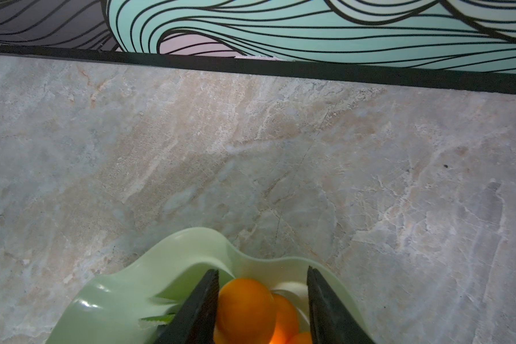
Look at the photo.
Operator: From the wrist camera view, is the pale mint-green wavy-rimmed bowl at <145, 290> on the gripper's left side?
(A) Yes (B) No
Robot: (A) Yes
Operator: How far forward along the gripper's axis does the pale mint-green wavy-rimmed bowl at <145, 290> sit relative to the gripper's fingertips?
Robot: 15mm
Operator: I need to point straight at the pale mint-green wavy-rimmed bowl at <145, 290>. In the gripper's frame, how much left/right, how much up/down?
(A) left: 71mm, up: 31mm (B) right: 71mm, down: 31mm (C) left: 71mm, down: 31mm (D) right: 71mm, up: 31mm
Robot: (C) left: 71mm, down: 31mm
